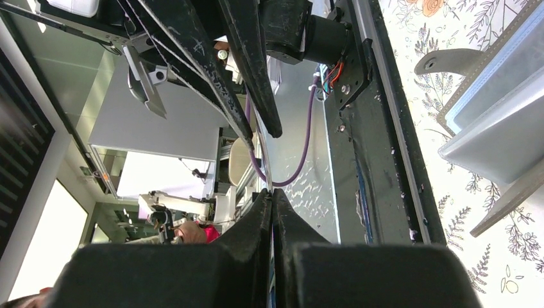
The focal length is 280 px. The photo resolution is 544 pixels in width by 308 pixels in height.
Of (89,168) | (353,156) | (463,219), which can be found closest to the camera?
(463,219)

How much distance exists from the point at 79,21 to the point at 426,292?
1.644 feet

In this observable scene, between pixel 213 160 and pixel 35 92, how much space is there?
7.866ft

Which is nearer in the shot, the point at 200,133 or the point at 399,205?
the point at 399,205

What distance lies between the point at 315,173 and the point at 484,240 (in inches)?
11.24

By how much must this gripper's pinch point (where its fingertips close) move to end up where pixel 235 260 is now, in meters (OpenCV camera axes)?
(-0.005, -0.003, -0.109)

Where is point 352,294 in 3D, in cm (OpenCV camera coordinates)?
(0.8, 1.5, 3.0)

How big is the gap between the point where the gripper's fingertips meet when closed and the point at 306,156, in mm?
353

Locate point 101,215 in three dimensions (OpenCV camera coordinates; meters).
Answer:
(-2.517, 0.845, 4.005)

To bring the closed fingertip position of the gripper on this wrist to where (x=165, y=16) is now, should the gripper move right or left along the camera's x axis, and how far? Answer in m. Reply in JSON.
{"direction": "left", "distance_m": 0.043}

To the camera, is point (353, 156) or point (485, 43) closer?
point (485, 43)

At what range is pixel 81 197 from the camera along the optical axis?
3913mm

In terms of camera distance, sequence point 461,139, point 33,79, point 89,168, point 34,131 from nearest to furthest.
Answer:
point 461,139 → point 33,79 → point 34,131 → point 89,168

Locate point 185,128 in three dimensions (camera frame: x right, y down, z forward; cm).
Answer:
(-72.3, -23.2, 225.6)

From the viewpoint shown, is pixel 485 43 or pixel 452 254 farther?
pixel 485 43

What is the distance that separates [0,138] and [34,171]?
613 mm

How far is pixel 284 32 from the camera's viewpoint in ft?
1.179

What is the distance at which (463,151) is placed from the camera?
0.164m

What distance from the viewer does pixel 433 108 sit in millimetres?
256

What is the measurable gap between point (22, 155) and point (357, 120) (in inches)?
154.11

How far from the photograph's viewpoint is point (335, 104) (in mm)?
428

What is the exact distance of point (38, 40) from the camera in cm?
274.3

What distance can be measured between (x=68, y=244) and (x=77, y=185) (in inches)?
31.49

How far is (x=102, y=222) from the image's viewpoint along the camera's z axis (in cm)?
400.7

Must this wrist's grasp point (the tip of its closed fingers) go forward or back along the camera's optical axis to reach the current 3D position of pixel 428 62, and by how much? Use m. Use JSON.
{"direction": "forward", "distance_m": 0.056}

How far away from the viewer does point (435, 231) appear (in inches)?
9.40

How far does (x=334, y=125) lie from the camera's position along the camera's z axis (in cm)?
42.3
